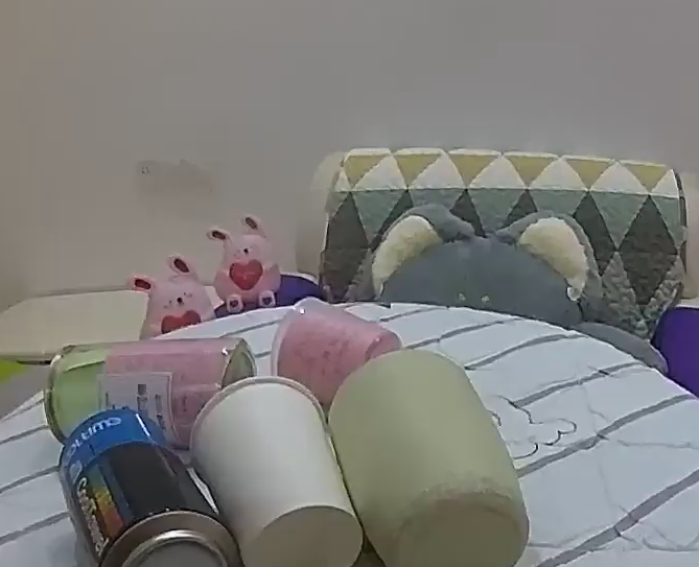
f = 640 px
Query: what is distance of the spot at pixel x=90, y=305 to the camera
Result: 1.66 m
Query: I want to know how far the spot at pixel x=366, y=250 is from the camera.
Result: 1.22 m
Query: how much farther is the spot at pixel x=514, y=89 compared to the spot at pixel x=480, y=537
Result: 1.03 m
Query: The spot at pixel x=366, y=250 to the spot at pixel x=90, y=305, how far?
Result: 0.86 m
